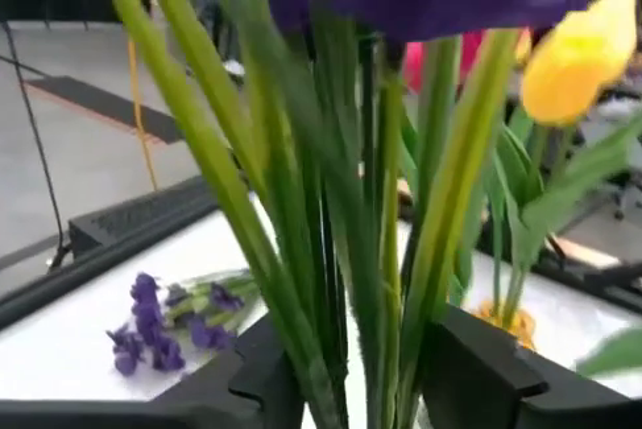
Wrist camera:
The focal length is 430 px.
Q1. Am I, at my fingertips, closer than 10 cm to the yellow tulip near (x=580, y=58)?
A1. no

